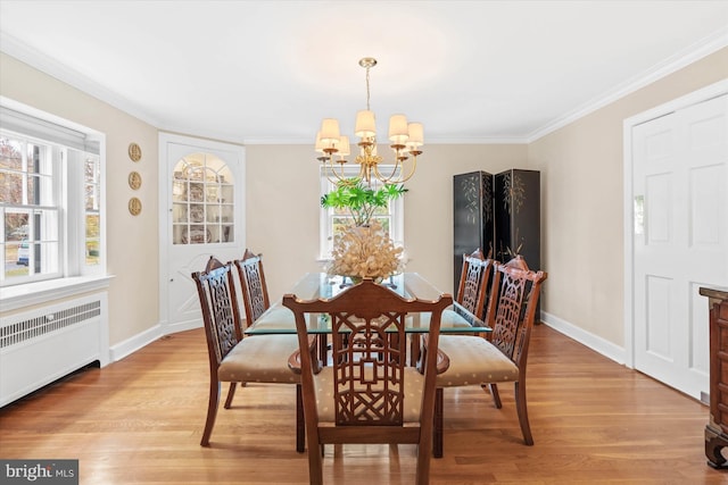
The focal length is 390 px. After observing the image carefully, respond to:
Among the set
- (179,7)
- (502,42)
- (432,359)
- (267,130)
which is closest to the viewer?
(432,359)

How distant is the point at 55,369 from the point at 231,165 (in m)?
2.92

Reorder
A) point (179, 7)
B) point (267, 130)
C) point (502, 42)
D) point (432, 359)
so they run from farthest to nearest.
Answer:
point (267, 130) > point (502, 42) > point (179, 7) > point (432, 359)

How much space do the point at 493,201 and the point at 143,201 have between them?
3.98 m

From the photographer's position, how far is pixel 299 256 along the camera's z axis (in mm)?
5148

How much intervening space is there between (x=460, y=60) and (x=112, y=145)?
3123 mm

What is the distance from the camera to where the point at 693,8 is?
219 centimetres

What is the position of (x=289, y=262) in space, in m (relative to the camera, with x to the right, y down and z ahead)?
(-0.97, 0.27, 5.14)

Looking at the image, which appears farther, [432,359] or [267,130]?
[267,130]

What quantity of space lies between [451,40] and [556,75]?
1.16 meters

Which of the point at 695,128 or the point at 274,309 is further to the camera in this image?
the point at 695,128

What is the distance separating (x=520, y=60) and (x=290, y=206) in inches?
127

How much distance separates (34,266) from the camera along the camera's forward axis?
3.07 meters

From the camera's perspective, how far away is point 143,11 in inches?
85.6

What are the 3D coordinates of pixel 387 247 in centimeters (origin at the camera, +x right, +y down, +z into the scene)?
(14, 3, 229)

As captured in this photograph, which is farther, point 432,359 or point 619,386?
point 619,386

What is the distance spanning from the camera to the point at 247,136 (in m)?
5.02

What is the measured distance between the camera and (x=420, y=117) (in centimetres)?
423

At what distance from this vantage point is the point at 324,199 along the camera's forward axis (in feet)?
16.0

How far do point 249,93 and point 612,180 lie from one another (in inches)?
132

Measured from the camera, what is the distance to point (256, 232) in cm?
514

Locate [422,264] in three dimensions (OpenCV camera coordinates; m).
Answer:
(0.77, 0.28, 5.18)

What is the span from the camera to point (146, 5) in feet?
6.93
